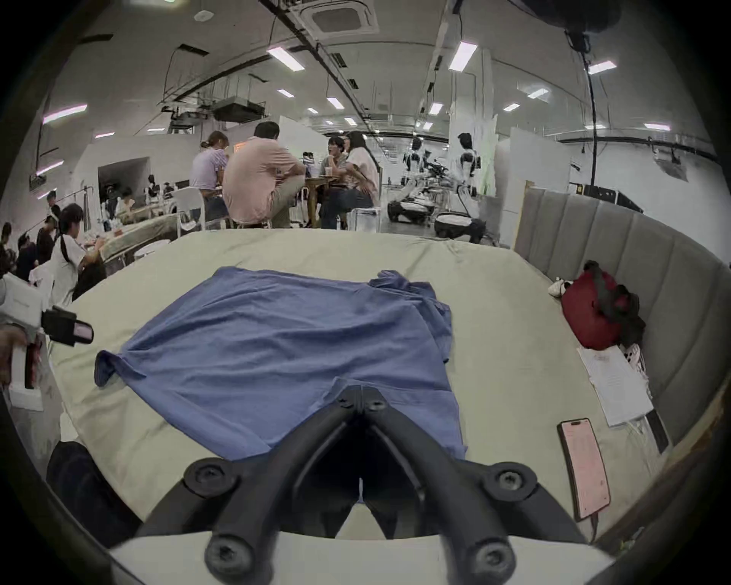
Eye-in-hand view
Q1. how about the spot at column 283, row 212, is it farther than 0.9 m from the camera
Answer yes or no.
A1. Yes.

Q2. Tell me how far it is between the spot at column 406, row 189 and the spot at column 523, row 376. (Unit: metres) Tell me briefly.
A2. About 3.72 m.

Q3. What's the camera depth reading for the spot at column 236, row 146? (Unit: metres) Tell me briefly.
A3. Roughly 5.29 m.

Q4. Tell me the distance between the spot at column 299, row 211 and the spot at column 236, row 146. (Unit: metres) Tell me briefly.
A4. Around 5.56 m, point to point.

Q5. From the spot at column 531, row 179, how far is the spot at column 235, row 357? (Unit: metres) Tell me briefly.
A5. About 3.41 m.

Q6. How far away from the viewer does the spot at column 406, row 189 sit? (Unit: metres) Tell me briefly.
A6. Estimated at 3.44 m.

